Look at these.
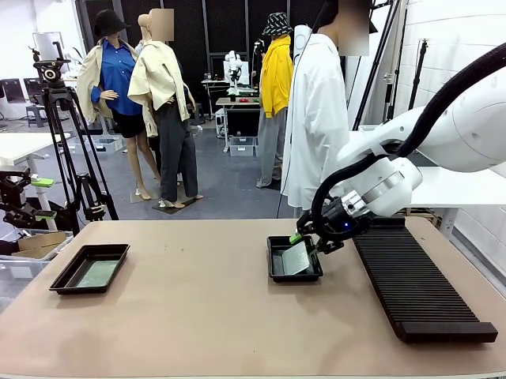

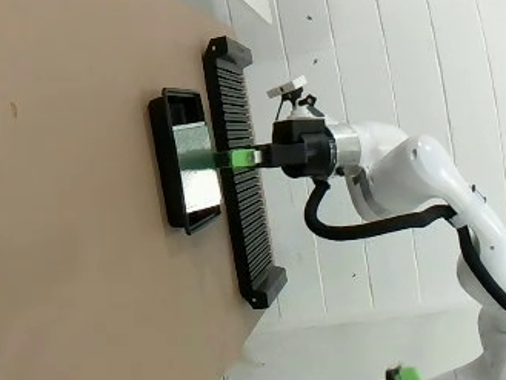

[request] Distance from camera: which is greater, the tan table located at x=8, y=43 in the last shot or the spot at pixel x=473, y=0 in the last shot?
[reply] Comparing the spot at pixel x=473, y=0 in the last shot and the tan table located at x=8, y=43 in the last shot, the more distant object is the spot at pixel x=473, y=0 in the last shot.
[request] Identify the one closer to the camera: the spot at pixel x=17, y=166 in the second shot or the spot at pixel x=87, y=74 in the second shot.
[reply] Comparing the spot at pixel x=17, y=166 in the second shot with the spot at pixel x=87, y=74 in the second shot, the nearer to the camera is the spot at pixel x=17, y=166 in the second shot.
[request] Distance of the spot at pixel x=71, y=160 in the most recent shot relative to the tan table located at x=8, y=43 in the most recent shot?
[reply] Taking depth into account, the tan table located at x=8, y=43 in the most recent shot and the spot at pixel x=71, y=160 in the most recent shot are 0.128 meters apart.
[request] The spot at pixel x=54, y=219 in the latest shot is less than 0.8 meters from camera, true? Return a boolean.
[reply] True
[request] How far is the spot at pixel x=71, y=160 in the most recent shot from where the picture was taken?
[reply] The distance between the camera and the spot at pixel x=71, y=160 in the most recent shot comes out to 0.504 meters.
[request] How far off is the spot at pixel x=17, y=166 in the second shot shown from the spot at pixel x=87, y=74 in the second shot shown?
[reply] The actual distance between the spot at pixel x=87, y=74 in the second shot shown and the spot at pixel x=17, y=166 in the second shot shown is close to 0.162 meters.
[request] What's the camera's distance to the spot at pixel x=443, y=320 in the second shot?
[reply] In camera coordinates, the spot at pixel x=443, y=320 in the second shot has a depth of 2.021 meters.
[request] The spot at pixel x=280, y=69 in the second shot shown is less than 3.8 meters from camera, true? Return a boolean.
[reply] True
